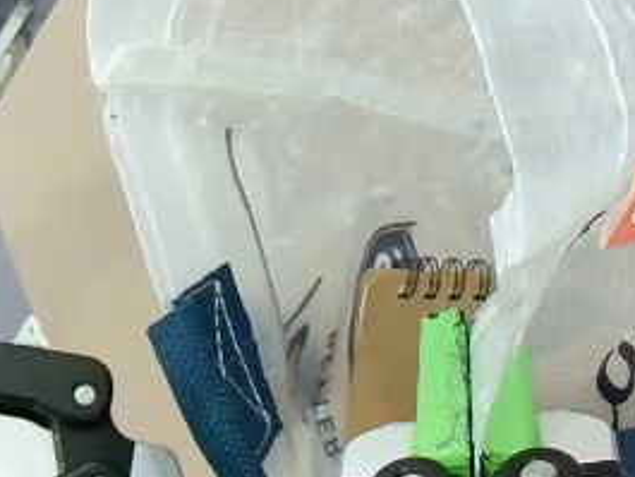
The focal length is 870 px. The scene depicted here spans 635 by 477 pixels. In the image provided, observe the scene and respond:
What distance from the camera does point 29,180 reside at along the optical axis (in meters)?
0.735

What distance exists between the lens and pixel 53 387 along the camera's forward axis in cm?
17.2

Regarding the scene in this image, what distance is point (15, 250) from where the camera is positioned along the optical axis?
74.1 cm

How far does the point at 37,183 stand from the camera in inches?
28.67

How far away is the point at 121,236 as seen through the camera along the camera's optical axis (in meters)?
0.645

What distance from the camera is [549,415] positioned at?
12.5 centimetres

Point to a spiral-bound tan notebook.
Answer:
(406, 327)

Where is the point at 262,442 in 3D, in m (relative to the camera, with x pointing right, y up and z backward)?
(-0.012, -0.043, -0.181)

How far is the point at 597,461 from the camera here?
0.113 m

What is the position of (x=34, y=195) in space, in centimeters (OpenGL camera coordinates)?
(-24.6, 3.4, -72.9)

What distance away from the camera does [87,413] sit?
174 millimetres
